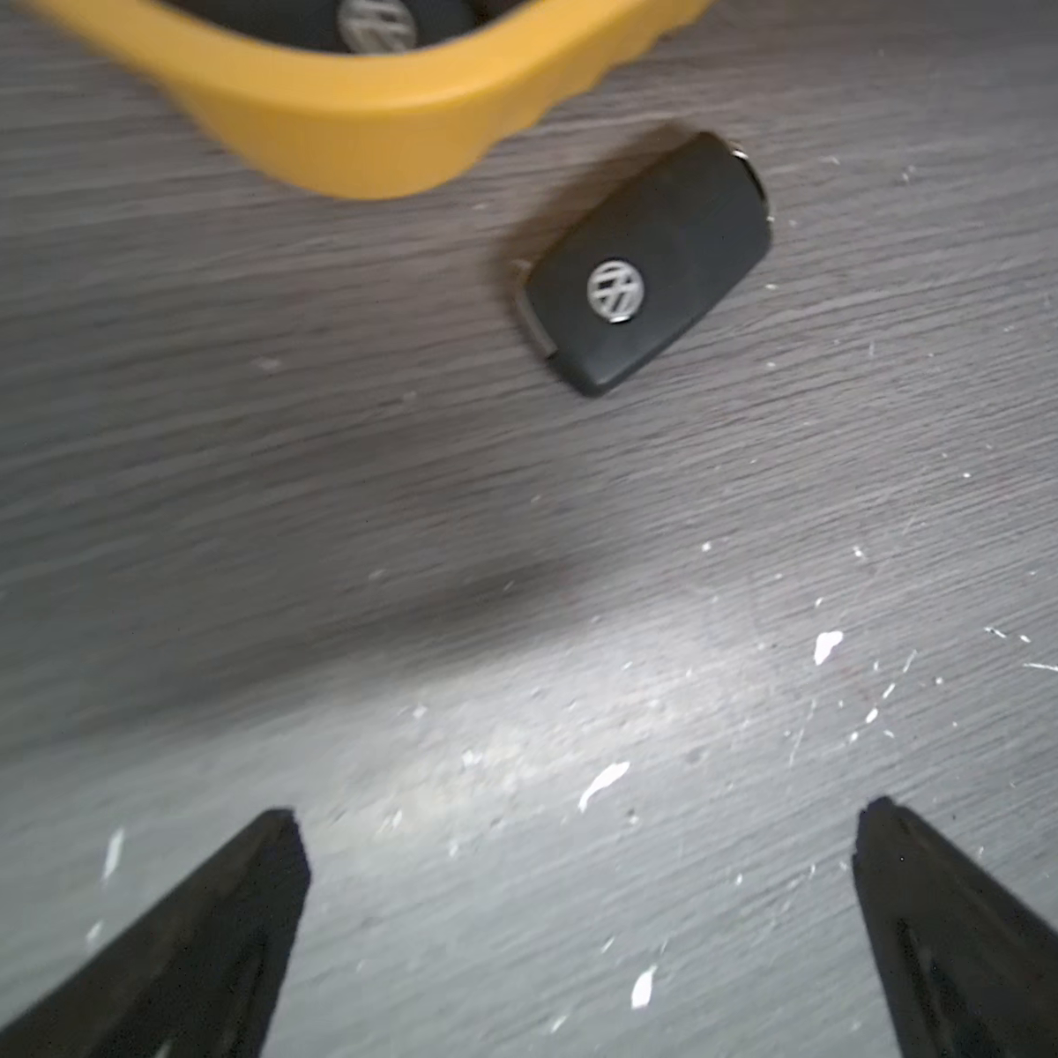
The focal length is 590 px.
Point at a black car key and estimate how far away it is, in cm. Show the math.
Location: (667, 244)
Opposite edges: (546, 349), (754, 173)
Span in pixels = √((754 - 546)² + (349 - 173)²) = 272 px
True span ≈ 6.4 cm
Depth = focal length · true span / span in pixels = 590 · 6.4 / 272 = 13.9 cm
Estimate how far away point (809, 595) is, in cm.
17.3
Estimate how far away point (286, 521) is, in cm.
13.5
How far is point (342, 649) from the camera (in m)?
0.140
